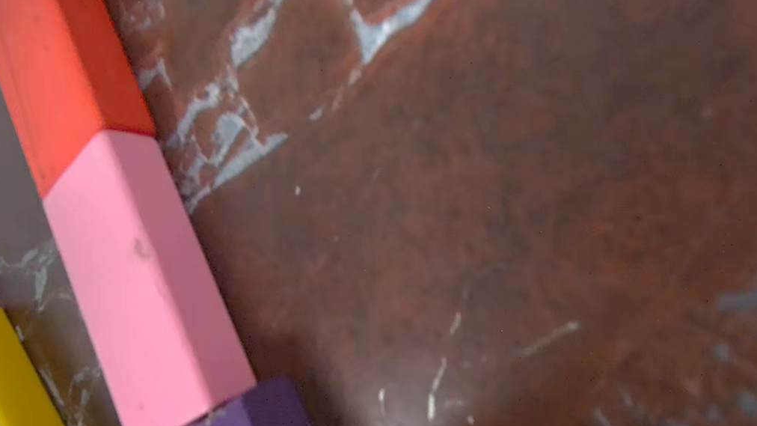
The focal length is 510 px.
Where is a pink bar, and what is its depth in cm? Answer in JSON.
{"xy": [146, 290], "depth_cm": 10.3}
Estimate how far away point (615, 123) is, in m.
0.073
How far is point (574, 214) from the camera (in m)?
0.076
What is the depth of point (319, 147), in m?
0.098
